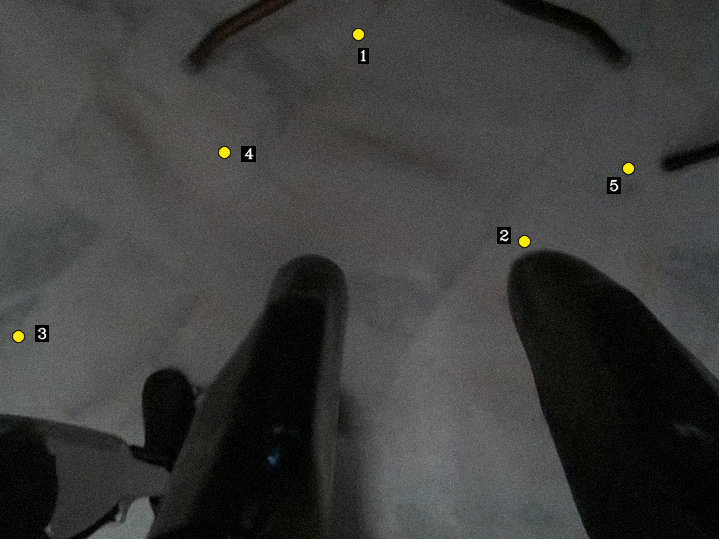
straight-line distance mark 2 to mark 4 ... 17.5 inches
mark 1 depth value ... 27.4 inches
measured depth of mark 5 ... 26.0 inches
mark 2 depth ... 25.7 inches
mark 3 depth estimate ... 26.2 inches
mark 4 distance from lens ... 26.8 inches
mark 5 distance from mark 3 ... 35.2 inches
